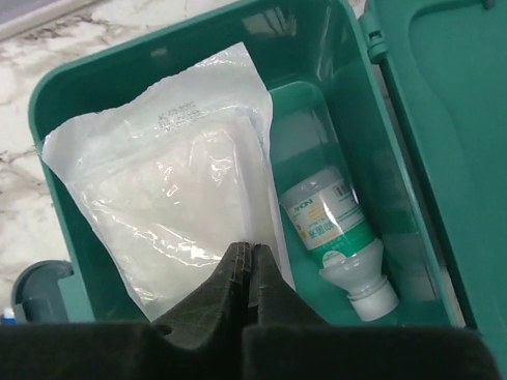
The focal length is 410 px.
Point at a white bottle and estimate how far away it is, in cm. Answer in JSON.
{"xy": [335, 232], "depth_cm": 25.2}
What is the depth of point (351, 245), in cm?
25.0
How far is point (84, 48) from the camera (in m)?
0.319
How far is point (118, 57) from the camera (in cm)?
19.1
